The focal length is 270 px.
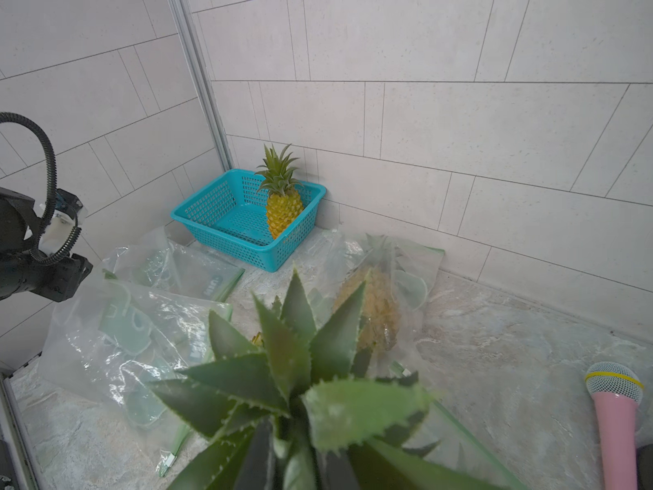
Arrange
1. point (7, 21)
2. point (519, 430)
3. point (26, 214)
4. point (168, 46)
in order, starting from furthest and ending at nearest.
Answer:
1. point (168, 46)
2. point (7, 21)
3. point (519, 430)
4. point (26, 214)

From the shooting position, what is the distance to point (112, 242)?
0.648m

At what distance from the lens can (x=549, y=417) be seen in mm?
409

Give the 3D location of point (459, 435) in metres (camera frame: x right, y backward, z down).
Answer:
(0.181, -0.393, 0.247)

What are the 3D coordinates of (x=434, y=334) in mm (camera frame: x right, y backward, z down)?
(188, -513, 151)

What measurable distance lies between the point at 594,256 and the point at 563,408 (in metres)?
0.223

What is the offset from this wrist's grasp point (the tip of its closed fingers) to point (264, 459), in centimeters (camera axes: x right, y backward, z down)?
(-0.3, 3.4, -1.1)

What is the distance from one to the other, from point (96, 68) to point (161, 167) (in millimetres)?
225

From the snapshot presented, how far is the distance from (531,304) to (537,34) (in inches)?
15.54

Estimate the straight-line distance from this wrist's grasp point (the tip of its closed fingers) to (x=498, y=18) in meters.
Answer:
0.490

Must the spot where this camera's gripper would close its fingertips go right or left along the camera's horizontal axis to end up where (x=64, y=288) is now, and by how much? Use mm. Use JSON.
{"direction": "left", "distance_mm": 312}

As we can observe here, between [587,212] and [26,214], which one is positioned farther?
[587,212]

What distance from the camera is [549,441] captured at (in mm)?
387

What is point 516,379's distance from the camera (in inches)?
17.67

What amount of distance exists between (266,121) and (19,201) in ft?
1.694

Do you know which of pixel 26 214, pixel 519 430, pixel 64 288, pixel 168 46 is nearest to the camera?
pixel 26 214

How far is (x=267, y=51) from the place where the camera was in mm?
572

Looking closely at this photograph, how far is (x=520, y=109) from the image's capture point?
0.431 metres

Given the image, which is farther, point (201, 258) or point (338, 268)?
point (201, 258)

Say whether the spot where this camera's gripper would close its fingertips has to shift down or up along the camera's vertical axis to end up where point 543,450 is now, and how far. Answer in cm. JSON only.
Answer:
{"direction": "down", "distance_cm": 19.2}

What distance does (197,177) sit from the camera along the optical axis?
2.607ft

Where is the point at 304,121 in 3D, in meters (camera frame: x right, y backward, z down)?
(-0.053, -0.616, -0.251)

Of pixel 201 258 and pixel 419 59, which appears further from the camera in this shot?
pixel 201 258

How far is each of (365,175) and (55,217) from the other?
1.710 feet

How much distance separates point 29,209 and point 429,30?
0.538 metres

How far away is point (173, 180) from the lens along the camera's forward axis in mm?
736

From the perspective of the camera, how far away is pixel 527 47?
0.393 metres
